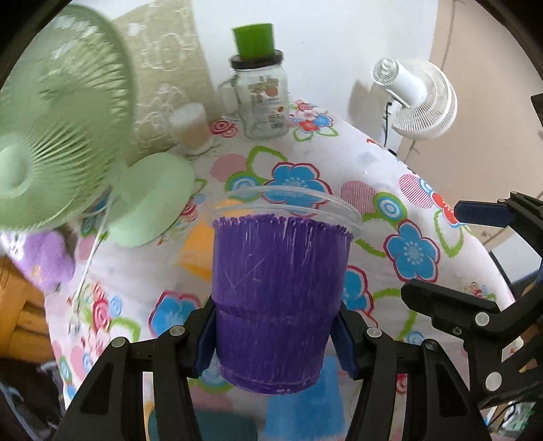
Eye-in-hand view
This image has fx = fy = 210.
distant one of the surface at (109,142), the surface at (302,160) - the surface at (302,160)
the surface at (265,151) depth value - 11.9 in
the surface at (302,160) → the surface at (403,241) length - 7.0 in
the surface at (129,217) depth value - 9.8 in
